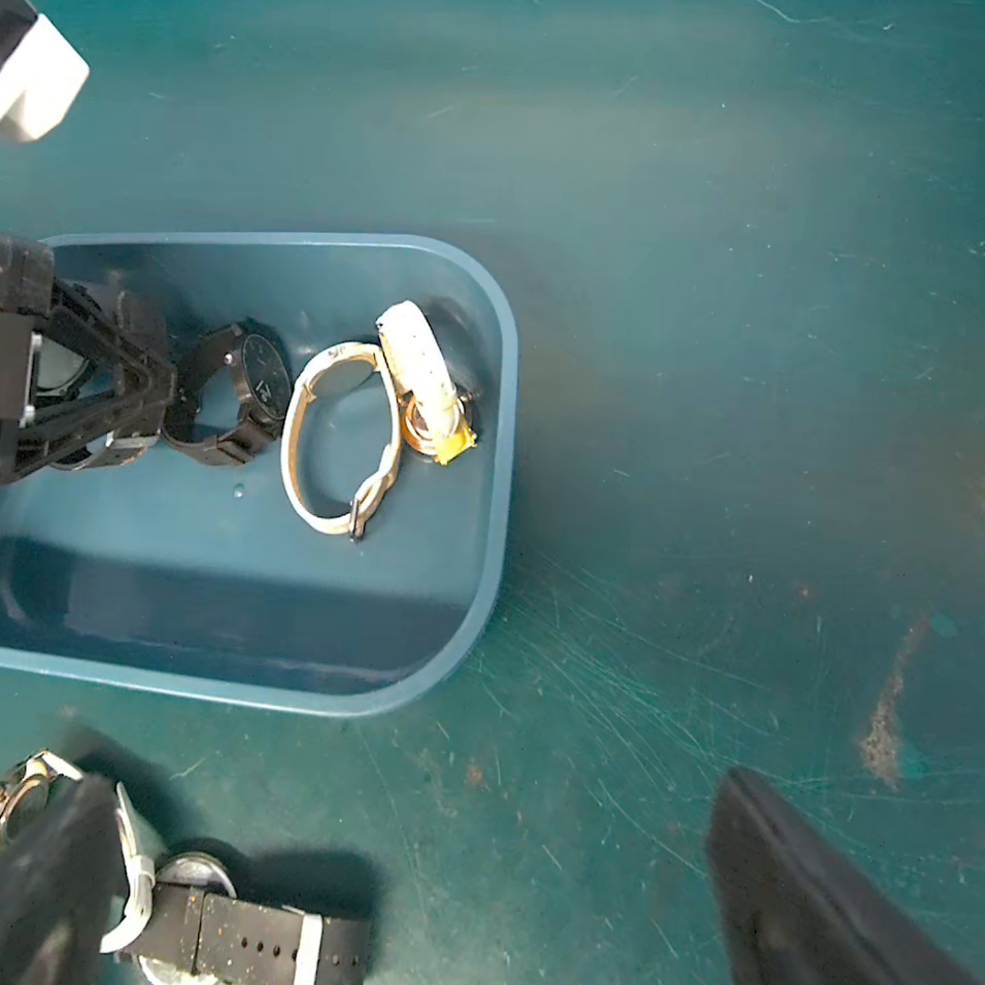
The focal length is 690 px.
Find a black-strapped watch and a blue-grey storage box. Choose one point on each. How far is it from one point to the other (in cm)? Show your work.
Black-strapped watch: pixel (241, 352), depth: about 29.3 cm
Blue-grey storage box: pixel (151, 576), depth: about 30.1 cm
Offset in the image plane: about 9.8 cm
Depth offset = 30.1 - 29.3 = 0.8 cm
Total distance = sqrt(offset in the image plane^2 + depth offset^2) = sqrt(9.8^2 + 0.8^2) = 9.8 cm
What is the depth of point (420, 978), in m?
0.230
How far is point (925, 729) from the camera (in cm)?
23.5
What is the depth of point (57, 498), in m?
0.323
